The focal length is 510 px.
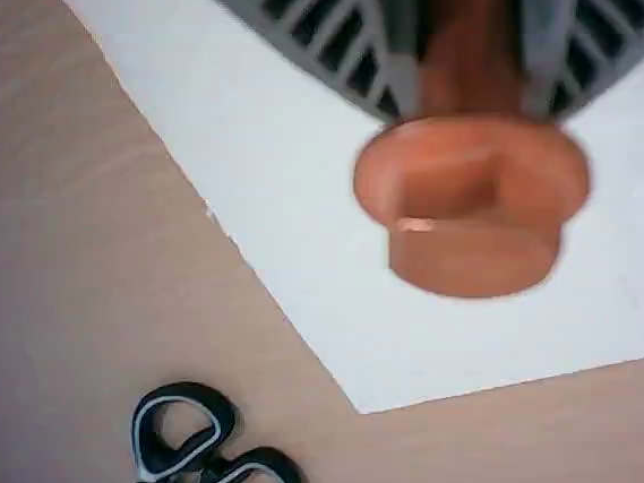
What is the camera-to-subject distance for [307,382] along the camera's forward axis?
0.821 ft

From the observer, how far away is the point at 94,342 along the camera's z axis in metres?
0.24

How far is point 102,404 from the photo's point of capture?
243mm

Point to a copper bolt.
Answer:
(472, 204)

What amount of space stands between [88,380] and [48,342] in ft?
0.08

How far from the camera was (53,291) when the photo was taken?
0.786ft

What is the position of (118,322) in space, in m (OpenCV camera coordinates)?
(-0.095, 0.038, 0.242)

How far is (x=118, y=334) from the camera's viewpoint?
0.24 meters

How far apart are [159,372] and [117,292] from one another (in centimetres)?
4.2

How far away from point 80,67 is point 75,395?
0.15m

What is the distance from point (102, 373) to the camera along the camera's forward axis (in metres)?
0.24

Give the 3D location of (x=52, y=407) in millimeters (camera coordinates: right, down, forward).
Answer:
(-125, 77, 243)

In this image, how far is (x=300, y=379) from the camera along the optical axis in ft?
0.82

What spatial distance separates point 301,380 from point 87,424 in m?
0.10

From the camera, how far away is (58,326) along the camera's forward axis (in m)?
0.24
